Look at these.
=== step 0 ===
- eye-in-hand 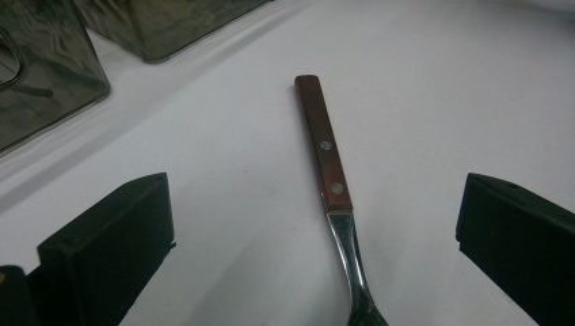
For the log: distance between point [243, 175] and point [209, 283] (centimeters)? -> ~5.5 centimetres
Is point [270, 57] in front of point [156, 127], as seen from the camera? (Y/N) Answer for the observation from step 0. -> N
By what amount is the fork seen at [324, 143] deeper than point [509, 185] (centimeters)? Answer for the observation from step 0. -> ~8.3 centimetres
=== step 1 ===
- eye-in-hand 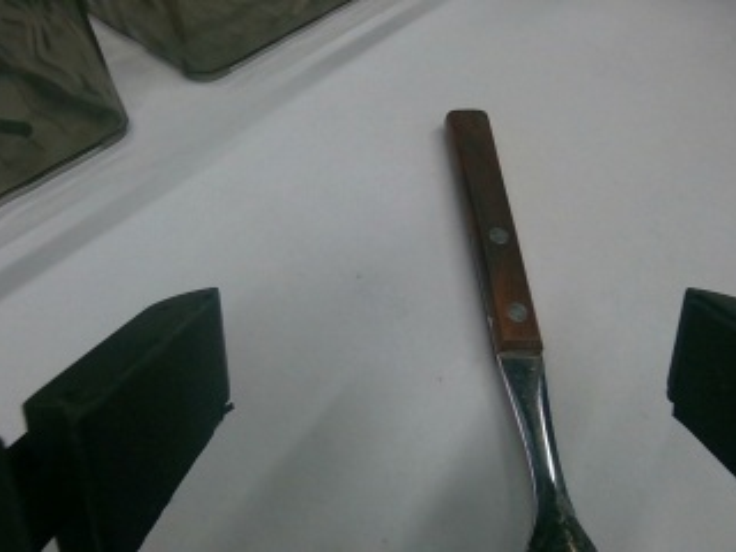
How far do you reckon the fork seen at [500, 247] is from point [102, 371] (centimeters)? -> ~11.2 centimetres
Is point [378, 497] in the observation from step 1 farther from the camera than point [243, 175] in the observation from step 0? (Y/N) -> N
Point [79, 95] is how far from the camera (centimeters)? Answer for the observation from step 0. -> ~16.3 centimetres
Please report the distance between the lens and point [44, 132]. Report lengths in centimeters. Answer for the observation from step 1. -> ~15.9 centimetres
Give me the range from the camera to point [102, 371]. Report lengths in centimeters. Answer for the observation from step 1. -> ~6.7 centimetres
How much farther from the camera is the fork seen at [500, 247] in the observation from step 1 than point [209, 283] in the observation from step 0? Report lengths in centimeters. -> 2.8 centimetres
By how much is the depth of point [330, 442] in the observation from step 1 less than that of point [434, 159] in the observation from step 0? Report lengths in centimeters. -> 4.8 centimetres
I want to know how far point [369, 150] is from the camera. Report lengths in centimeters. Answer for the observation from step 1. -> ~18.5 centimetres
